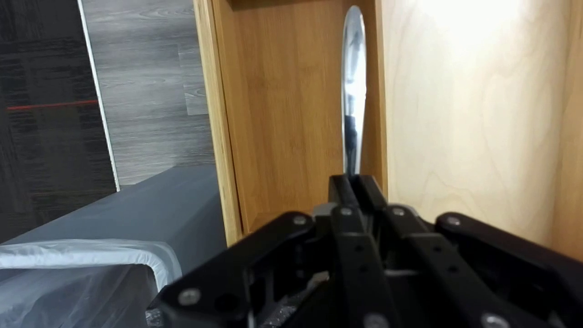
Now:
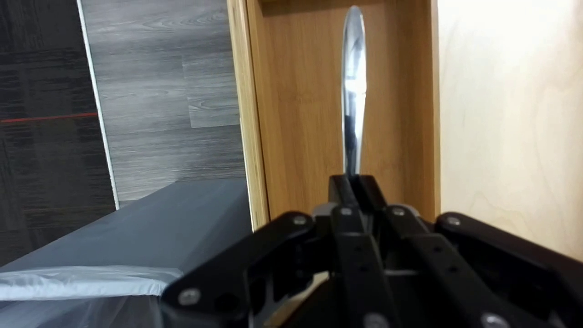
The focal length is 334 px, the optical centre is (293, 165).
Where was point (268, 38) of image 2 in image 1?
[238, 30]
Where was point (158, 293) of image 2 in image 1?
[146, 262]
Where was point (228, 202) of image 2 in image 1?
hidden
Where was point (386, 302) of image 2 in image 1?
on the gripper
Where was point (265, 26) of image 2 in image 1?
[234, 20]
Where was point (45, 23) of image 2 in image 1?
[46, 13]
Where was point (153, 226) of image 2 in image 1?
[147, 206]
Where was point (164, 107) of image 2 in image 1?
[161, 95]
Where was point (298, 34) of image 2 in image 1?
[264, 27]
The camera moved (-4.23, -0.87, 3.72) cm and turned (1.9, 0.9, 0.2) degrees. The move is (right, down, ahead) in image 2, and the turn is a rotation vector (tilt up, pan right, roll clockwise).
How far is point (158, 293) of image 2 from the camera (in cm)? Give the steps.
Match in image 1: (146, 262)
Lens distortion: small
Without the rotation = (146, 262) rotated by (-1.9, -0.9, -0.2) degrees = (138, 275)
Shift in x = 138 - 158 = -20 px
Pixels from centre = 138 - 293 = -155 px
Depth = (focal length × move right - pixels from centre × move ahead) / shift = (334 × (-4.23) - (-155) × 3.72) / (-20) = (-1412.82 - (-576.6)) / (-20) = -836.22 / (-20) = 41.8 cm
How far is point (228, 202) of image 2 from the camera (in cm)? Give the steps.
Match in image 1: hidden, so can't triangulate
Estimated depth ≈ 80.3 cm
